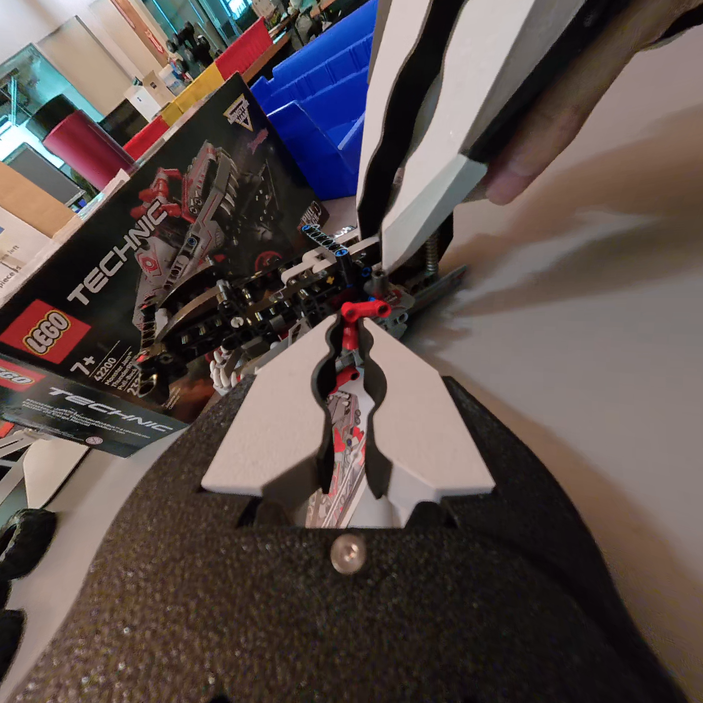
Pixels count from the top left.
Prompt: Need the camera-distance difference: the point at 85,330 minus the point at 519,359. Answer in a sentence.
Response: Taking the point at 519,359 as the reference, the point at 85,330 is farther away by 4.2 centimeters.

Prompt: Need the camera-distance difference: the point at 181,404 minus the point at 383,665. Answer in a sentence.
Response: Taking the point at 383,665 as the reference, the point at 181,404 is farther away by 21.0 centimeters.

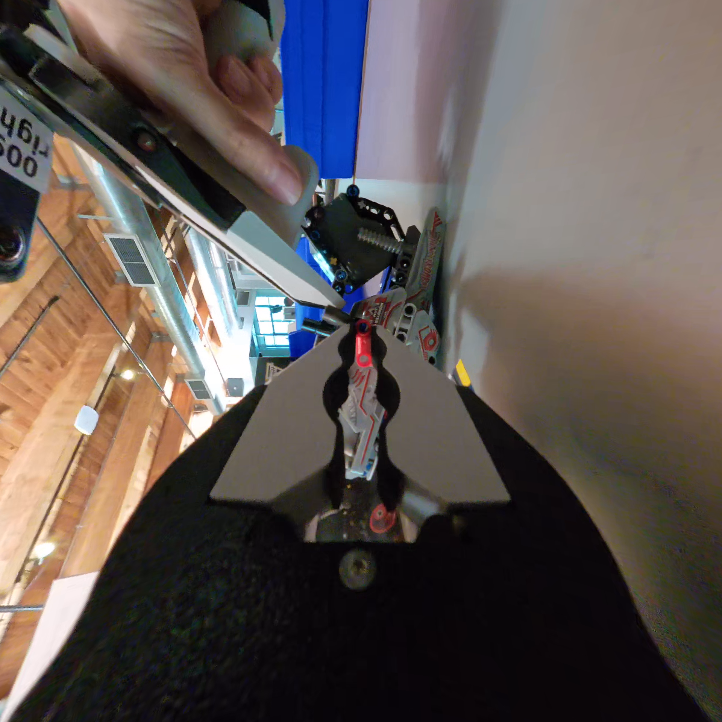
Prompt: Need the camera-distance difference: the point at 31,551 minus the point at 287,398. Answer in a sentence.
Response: Taking the point at 287,398 as the reference, the point at 31,551 is farther away by 272.2 centimeters.

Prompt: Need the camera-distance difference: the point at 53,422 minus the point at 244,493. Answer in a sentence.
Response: Taking the point at 244,493 as the reference, the point at 53,422 is farther away by 292.7 centimeters.

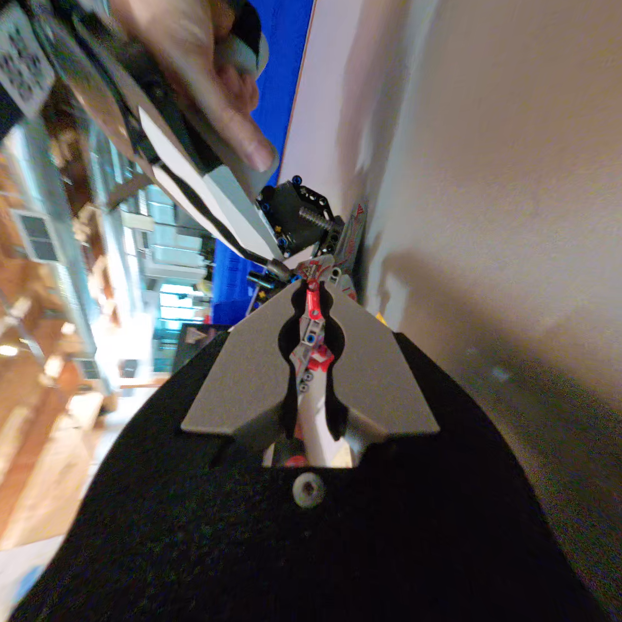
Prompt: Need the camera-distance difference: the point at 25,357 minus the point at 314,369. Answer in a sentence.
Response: Taking the point at 314,369 as the reference, the point at 25,357 is farther away by 377.4 centimeters.

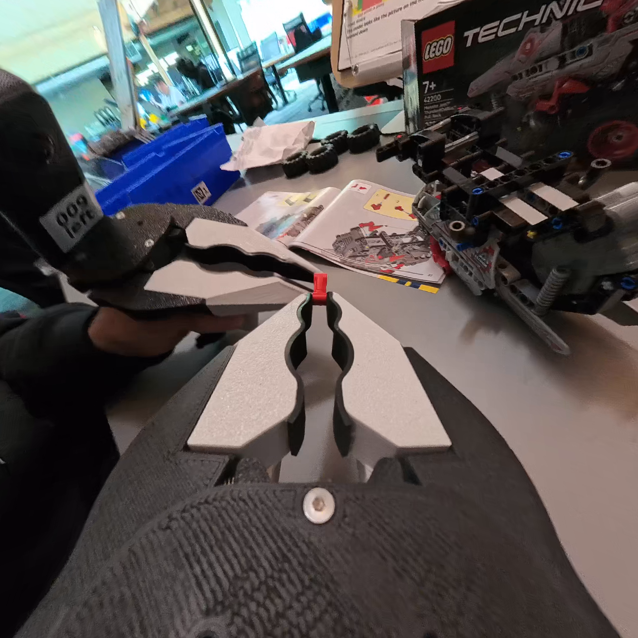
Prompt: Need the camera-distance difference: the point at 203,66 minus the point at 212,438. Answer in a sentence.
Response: Taking the point at 212,438 as the reference, the point at 203,66 is farther away by 353.0 centimeters.

